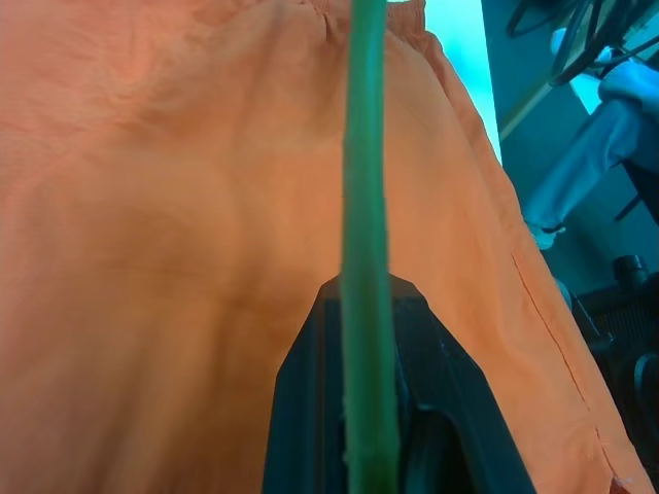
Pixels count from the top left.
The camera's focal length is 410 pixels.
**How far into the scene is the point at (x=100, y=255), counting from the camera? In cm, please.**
12.9

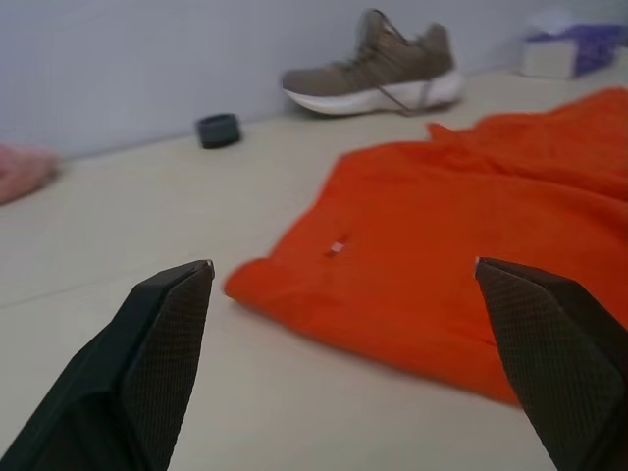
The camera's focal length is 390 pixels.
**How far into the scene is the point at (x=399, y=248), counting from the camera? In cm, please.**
27.1

